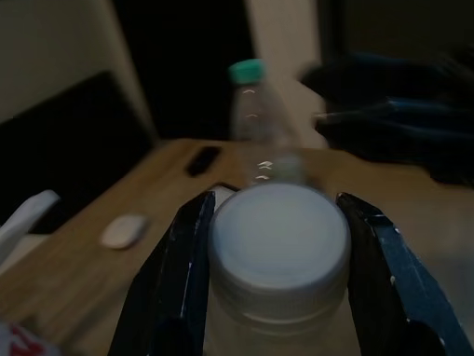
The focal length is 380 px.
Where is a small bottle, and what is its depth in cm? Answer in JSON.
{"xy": [263, 128], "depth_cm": 38.2}
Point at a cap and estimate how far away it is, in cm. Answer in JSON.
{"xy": [246, 72], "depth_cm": 37.1}
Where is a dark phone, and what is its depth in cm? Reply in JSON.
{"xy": [207, 156], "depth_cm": 66.6}
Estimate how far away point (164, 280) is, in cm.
7.1
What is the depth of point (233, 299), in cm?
8.7
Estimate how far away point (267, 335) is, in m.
0.089
